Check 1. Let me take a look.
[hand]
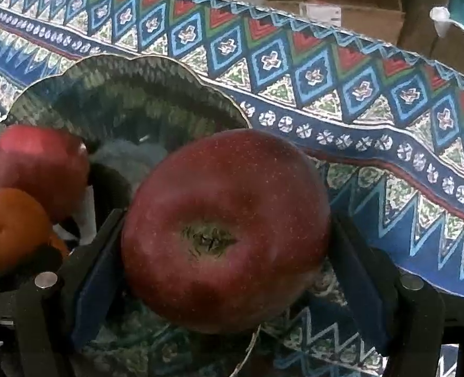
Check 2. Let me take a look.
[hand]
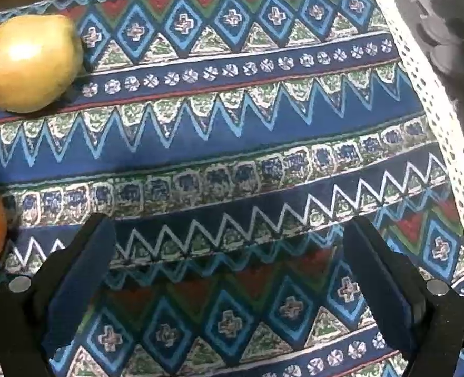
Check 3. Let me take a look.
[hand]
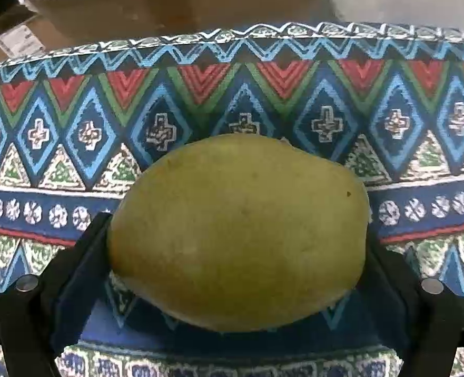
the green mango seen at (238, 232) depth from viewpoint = 85 mm
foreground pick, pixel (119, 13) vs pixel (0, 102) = pixel (0, 102)
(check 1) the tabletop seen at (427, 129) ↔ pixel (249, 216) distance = 147 mm
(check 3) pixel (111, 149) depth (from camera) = 144 mm
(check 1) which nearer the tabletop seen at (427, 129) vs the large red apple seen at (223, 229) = the large red apple
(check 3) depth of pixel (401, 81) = 130 mm
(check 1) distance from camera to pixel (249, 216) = 88 mm
